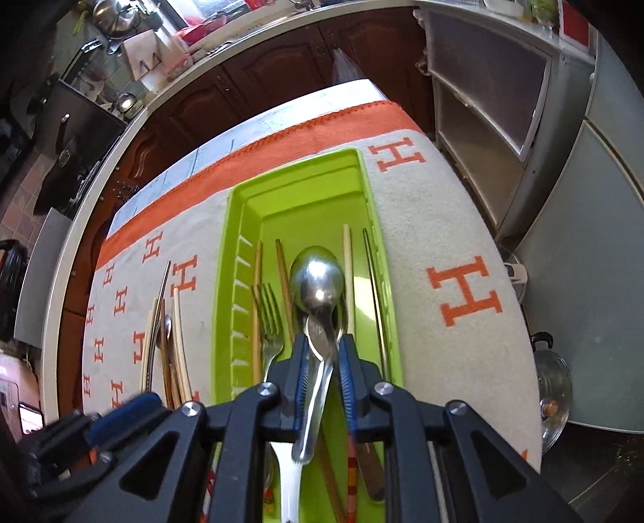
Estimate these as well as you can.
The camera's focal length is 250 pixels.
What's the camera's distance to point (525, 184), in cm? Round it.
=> around 43 centimeters
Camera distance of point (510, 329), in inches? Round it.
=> around 5 inches
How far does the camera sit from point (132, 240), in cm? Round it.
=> around 34 centimeters
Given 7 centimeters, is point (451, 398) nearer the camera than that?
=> no
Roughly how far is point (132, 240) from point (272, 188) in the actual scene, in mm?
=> around 329 millimeters
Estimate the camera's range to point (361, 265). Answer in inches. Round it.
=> around 7 inches
